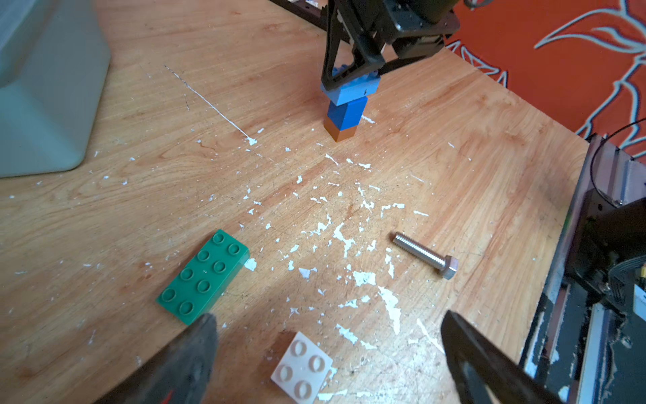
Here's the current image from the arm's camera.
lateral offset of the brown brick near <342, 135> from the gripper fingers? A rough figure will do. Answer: 2 cm to the right.
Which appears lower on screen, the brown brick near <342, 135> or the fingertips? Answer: The fingertips.
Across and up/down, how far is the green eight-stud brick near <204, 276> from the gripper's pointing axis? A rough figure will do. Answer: 10 cm to the left, 4 cm down.
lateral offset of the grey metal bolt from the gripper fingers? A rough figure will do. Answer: 10 cm to the right.
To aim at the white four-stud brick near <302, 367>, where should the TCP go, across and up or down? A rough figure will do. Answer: 2 cm to the left, 8 cm down.
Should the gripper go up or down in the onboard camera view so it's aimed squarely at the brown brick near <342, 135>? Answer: Up.
